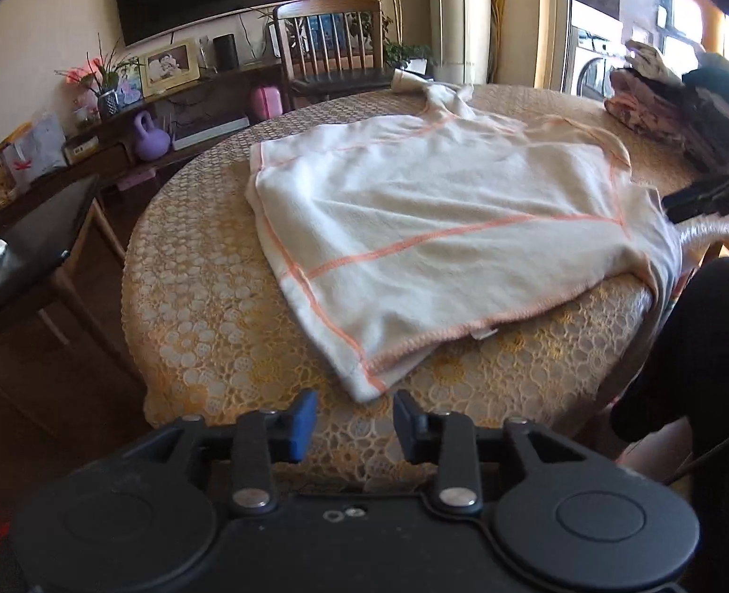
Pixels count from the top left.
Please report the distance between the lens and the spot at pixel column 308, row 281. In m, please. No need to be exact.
Around 0.24 metres
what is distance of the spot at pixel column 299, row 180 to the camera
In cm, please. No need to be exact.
Around 33 centimetres
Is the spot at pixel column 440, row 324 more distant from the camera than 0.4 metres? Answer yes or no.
No
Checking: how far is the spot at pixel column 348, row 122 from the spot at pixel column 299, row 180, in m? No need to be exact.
Around 0.26 metres
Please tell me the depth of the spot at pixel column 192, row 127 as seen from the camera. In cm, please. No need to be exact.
Around 157 centimetres
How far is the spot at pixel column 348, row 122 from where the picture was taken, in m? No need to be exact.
Around 0.52 metres
